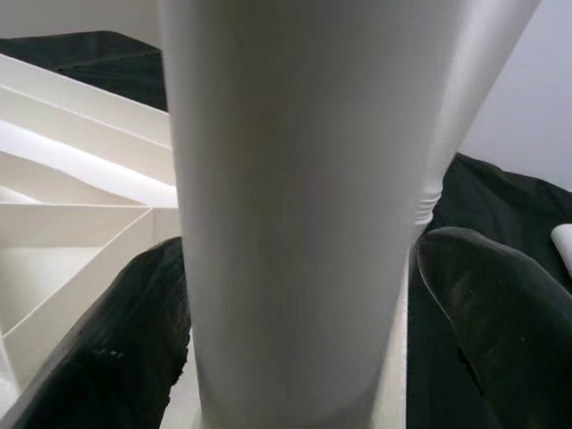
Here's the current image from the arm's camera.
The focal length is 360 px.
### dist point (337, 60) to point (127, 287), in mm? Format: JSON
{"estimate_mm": 54}

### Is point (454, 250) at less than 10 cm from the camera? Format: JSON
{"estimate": true}

